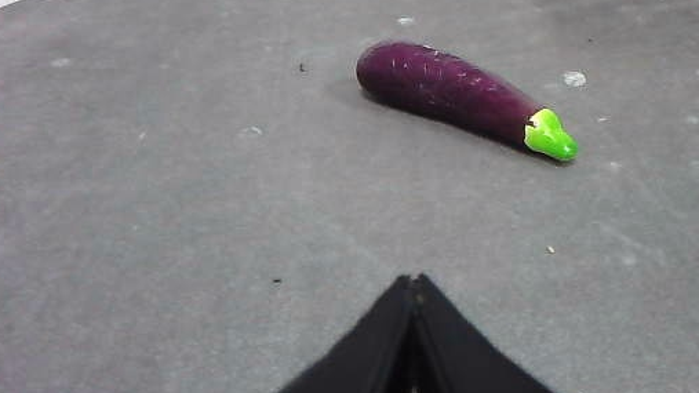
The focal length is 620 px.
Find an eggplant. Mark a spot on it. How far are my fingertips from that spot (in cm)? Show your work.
Where the fingertips would meet: pixel (416, 319), depth ≈ 12.3 cm
Eggplant: pixel (421, 79), depth ≈ 40.2 cm
Ahead = object depth - fingertip depth = 40.2 - 12.3 = 27.9 cm
Right of the fingertips ≈ 0.5 cm
Down from the fingertips ≈ -8.7 cm
Straight-line distance = √(ahead² + right² + down²) = √(27.9² + 0.5² + (-8.7)²) = 29.2 cm
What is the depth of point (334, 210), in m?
0.343
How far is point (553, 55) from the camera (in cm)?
48.4
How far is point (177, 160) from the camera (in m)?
0.395
